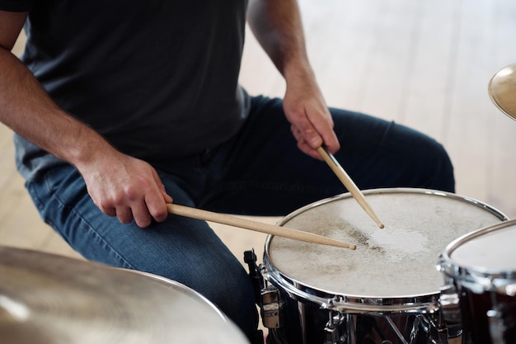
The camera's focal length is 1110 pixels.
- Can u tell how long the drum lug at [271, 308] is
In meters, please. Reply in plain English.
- 0.06 m or so.
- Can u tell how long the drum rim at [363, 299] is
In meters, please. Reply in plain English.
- 0.33 m or so.
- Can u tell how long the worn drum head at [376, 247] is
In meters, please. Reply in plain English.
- 0.36 m or so.
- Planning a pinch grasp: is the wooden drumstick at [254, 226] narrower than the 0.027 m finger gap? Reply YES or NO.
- YES
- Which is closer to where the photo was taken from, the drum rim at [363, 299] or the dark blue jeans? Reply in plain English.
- Closer: the drum rim
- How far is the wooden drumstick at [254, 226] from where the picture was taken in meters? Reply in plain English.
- Depth: 1.61 m.
